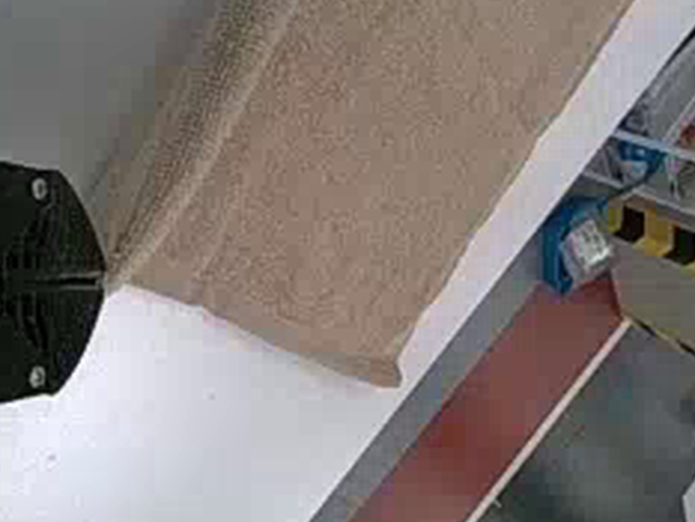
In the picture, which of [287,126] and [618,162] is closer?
[287,126]

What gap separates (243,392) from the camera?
357 millimetres

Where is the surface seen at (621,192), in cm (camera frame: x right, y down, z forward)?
(71.9, -17.9, 173.4)

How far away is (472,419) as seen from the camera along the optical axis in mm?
2415

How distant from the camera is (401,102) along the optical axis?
0.340 m

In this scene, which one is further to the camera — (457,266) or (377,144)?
(457,266)

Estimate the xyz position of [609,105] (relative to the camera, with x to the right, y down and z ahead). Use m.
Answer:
(0.191, -0.113, 0.484)

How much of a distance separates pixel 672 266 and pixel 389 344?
2.216m

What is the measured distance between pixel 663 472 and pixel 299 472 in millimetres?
5273

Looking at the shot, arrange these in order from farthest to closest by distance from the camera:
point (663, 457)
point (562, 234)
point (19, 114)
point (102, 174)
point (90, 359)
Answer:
point (663, 457) → point (562, 234) → point (90, 359) → point (102, 174) → point (19, 114)

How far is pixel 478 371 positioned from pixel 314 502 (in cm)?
190.0

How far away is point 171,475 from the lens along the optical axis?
0.349m

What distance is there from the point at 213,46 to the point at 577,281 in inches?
82.84

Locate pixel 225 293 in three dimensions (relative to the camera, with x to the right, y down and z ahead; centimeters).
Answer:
(-6.1, 1.6, 31.7)

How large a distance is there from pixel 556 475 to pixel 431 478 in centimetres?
122.9

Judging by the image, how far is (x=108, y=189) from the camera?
9.97 inches

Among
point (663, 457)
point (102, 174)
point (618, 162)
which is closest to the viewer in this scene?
point (102, 174)

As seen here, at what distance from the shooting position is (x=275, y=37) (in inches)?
10.33

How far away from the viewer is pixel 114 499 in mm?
328

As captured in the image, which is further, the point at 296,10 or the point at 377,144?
the point at 377,144

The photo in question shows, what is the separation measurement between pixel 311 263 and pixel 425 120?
0.099m

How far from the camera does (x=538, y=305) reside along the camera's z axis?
2.365 m

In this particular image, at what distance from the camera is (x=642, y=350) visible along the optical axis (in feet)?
11.034
